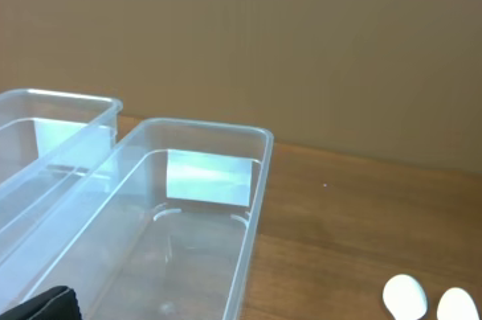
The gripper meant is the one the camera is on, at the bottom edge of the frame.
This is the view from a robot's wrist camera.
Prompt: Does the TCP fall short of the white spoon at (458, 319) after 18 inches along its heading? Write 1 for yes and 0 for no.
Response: 0

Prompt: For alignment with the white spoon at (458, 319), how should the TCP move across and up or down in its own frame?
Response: Right 13.5 centimeters; down 19.1 centimeters.

